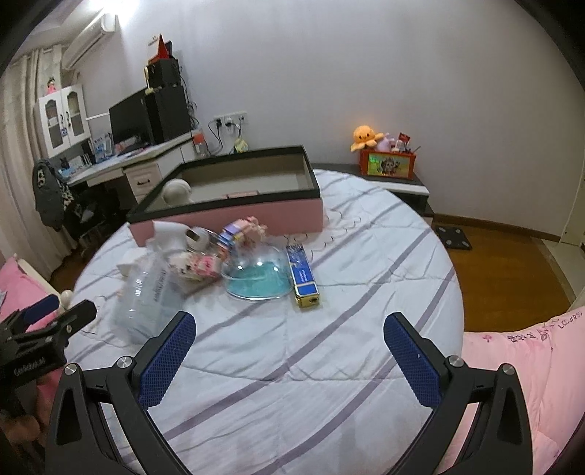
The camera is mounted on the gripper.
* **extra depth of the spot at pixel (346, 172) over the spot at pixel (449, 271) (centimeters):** 105.5
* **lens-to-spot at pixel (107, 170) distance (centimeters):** 108.7
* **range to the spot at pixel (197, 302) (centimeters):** 21.6
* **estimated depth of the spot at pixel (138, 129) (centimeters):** 125.4
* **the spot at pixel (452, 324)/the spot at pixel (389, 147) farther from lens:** spot at pixel (389, 147)
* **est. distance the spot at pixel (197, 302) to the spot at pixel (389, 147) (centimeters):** 130.8
